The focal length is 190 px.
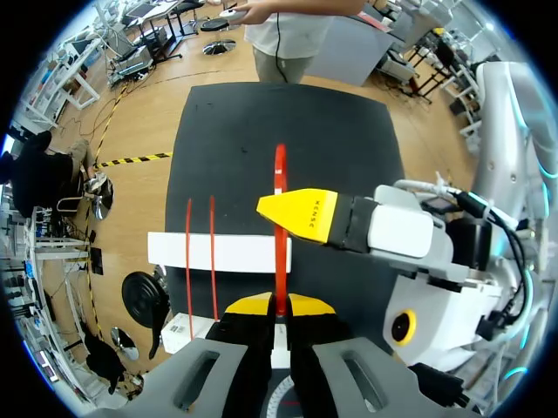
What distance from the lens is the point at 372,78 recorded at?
4.881ft

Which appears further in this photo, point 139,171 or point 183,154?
point 139,171

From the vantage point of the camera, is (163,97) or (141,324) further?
(163,97)

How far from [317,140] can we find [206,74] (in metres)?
1.590

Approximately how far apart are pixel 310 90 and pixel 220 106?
28.3 cm

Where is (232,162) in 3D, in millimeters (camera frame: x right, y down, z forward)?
(-124, -130, 429)

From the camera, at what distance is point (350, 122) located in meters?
0.485

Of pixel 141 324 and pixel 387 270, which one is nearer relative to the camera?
pixel 387 270

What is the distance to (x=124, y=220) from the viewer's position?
1.053 meters

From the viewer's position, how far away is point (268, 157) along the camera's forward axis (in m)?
0.442

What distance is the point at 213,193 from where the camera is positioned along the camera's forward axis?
0.417 metres

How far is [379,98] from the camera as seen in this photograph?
1.455 metres

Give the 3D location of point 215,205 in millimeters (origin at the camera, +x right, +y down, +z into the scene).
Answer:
(-158, -22, 415)

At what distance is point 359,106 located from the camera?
49.9 cm

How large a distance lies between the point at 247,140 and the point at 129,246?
4.330 feet

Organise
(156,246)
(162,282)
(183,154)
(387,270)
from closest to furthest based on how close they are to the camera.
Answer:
(156,246)
(183,154)
(387,270)
(162,282)

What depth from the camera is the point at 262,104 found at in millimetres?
455

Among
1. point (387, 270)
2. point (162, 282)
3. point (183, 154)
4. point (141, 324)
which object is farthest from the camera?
point (162, 282)

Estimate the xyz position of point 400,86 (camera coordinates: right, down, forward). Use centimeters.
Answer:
(148.7, -163.3, 155.1)

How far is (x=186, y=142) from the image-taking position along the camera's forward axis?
0.417 m

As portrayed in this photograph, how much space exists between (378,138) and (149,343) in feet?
6.572

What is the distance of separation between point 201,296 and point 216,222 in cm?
18.8

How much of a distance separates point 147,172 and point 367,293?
1.537 m
